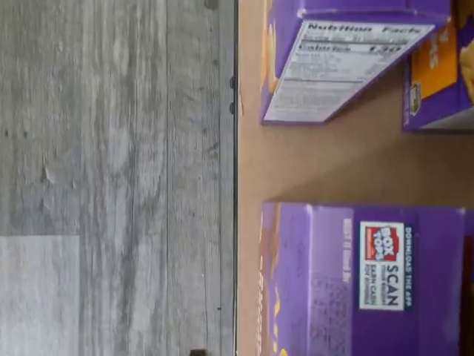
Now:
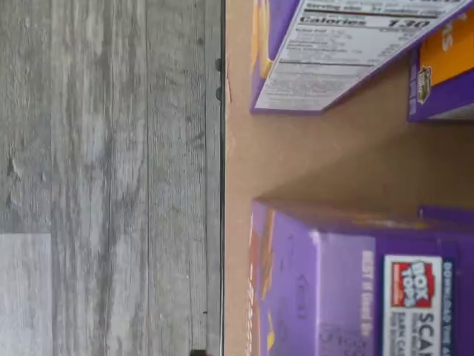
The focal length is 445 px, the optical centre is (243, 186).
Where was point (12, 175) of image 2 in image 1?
[45, 182]
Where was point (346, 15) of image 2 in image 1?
[335, 43]
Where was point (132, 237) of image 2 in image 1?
[152, 239]
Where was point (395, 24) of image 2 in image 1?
[373, 50]
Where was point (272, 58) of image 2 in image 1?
[278, 77]
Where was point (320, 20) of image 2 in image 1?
[314, 47]
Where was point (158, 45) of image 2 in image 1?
[177, 65]
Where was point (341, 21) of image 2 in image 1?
[331, 48]
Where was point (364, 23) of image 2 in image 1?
[349, 49]
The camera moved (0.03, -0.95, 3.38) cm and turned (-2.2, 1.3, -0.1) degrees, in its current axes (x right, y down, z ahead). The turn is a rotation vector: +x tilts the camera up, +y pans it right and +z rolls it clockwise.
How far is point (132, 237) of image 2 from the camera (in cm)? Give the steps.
Match in image 1: (152, 239)
Lens distortion: small
Without the rotation = (152, 239) rotated by (2.2, -1.3, 0.1) degrees = (142, 222)
Shift in y = 222 − 237 = -15 px
Pixels from centre = 222 − 186 = 36 px
Depth = (focal length × move down − pixels from centre × move ahead) ÷ shift = (445 × (-0.95) − 36 × 3.38) ÷ (-15) = (-422.75 − 121.68) ÷ (-15) = -544.43 ÷ (-15) = 36.3 cm
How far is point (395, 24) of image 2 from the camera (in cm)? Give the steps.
Match in image 1: (373, 50)
Lens distortion: small
Without the rotation = (373, 50) rotated by (2.2, -1.3, 0.1) degrees = (364, 32)
Shift in x = 364 − 395 = -31 px
Pixels from centre = 364 − 243 = 121 px
Depth = (focal length × move right − pixels from centre × move ahead) ÷ shift = (445 × 0.03 − 121 × 3.38) ÷ (-31) = (13.35 − 408.98) ÷ (-31) = -395.63 ÷ (-31) = 12.8 cm
